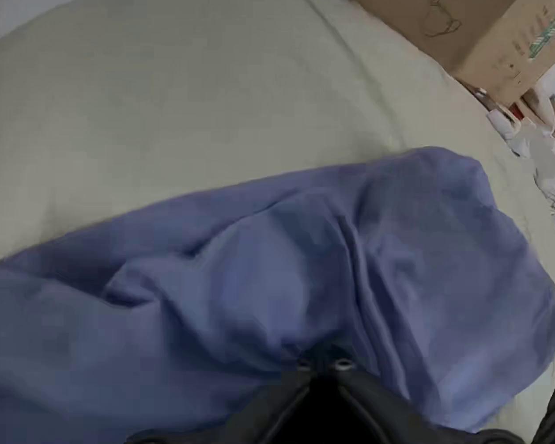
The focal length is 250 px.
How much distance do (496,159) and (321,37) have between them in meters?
0.34

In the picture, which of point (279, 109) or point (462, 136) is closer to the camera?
point (279, 109)

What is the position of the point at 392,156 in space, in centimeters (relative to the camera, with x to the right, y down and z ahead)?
(9.1, -5.6, 18.5)

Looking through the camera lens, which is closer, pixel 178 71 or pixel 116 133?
pixel 116 133

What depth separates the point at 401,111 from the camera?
24.7 cm

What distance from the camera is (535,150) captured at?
32.6 cm

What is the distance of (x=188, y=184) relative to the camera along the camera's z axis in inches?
5.52

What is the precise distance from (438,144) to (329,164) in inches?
6.46

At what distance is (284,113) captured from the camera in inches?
7.45

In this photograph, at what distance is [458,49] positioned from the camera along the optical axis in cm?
43.4

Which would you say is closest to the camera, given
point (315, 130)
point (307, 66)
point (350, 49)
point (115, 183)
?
point (115, 183)

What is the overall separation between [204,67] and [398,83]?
260 mm

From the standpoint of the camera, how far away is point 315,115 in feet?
0.65

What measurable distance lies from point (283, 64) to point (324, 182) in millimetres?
164

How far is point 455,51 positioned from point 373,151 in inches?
23.41

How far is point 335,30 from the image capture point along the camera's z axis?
0.36 meters

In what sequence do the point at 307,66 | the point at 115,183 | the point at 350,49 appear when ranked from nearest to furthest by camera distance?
the point at 115,183 < the point at 307,66 < the point at 350,49

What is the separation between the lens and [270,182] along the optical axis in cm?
15.1

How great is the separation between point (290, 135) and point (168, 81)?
0.12 m

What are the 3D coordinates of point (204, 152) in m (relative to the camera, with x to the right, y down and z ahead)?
(-0.047, -0.044, 0.154)

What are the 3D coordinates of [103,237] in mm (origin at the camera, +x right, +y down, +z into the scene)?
(-94, 6, 116)

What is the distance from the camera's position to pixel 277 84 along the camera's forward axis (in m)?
0.21

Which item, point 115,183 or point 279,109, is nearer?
point 115,183
